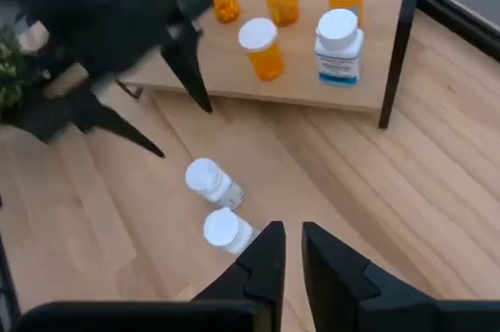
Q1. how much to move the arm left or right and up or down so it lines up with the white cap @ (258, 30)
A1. left 0.7 inches, up 3.4 inches

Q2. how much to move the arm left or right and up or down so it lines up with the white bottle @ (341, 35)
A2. right 2.6 inches, up 3.0 inches

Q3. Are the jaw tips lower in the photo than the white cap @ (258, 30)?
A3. yes

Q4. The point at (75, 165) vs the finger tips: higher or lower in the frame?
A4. higher

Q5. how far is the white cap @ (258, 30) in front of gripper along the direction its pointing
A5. around 12.2 inches

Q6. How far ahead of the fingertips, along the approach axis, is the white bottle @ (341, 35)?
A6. around 9.9 inches

